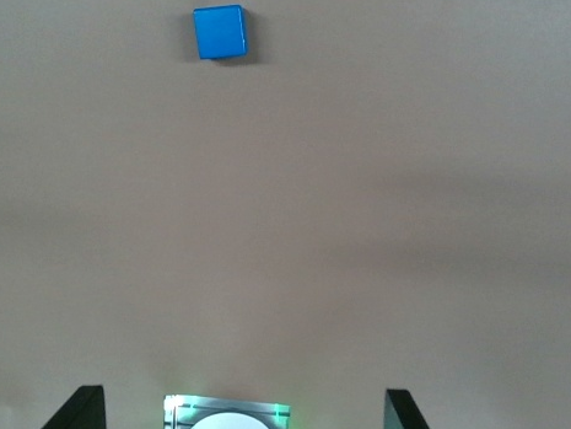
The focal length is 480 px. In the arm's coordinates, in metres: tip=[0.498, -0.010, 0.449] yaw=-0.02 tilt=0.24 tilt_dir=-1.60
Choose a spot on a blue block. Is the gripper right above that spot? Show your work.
Blue block: at (220, 25)
Going straight down, the gripper lands at: (269, 146)
Error right in the image ≈ -0.048 m
Error up in the image ≈ 0.137 m
Image right, in the arm's axes = (cos(yaw), sin(yaw)) = (cos(-0.02), sin(-0.02)) = (1.000, -0.020)
Image up, in the arm's axes = (-sin(yaw), cos(yaw)) = (0.020, 1.000)
Move = error right × image right + error up × image up = -0.048 × (1.000, -0.020) + 0.137 × (0.020, 1.000) = (-0.045, 0.138) m
Target = tip + move = (0.498, -0.010) + (-0.045, 0.138) = (0.453, 0.128) m
Distance to move = √((-0.045)² + 0.138²) = 0.145 m
Lined up (within 0.02 m)? 0.145 ≥ 0.02, so no
